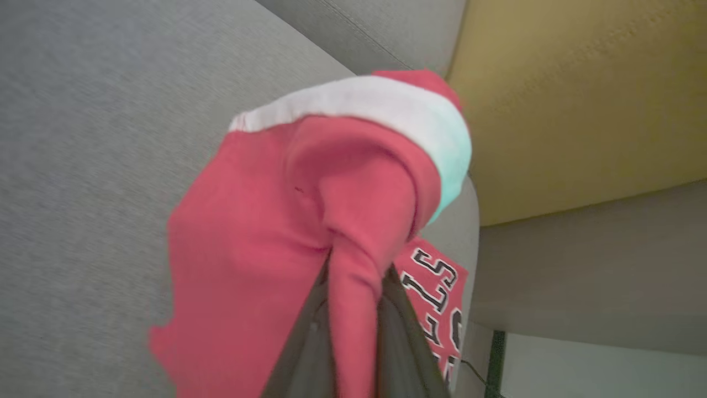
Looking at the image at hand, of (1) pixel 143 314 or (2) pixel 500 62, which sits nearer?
(1) pixel 143 314

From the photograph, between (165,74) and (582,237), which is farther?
(582,237)

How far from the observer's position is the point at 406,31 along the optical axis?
0.418m

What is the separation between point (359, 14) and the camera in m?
0.379

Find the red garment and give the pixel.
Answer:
[265,238]

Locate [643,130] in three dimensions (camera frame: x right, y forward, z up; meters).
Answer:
(0.348, 0.310, 0.109)

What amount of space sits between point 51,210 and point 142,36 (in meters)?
0.150

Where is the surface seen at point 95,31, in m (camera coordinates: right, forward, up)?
(-0.192, 0.190, 0.141)

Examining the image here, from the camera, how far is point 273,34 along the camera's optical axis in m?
0.282

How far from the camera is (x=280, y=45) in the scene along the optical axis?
0.282 m

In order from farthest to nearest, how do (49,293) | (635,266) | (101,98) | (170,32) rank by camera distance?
(635,266)
(170,32)
(101,98)
(49,293)

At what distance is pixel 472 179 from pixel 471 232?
5.67 inches

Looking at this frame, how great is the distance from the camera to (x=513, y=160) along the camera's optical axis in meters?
0.419

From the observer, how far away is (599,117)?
318 millimetres

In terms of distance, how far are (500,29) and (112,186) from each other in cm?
57.5

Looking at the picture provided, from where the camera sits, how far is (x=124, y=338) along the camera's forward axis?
6.33 inches

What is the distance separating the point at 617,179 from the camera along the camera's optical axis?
1.247 feet

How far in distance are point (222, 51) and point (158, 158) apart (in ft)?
0.401
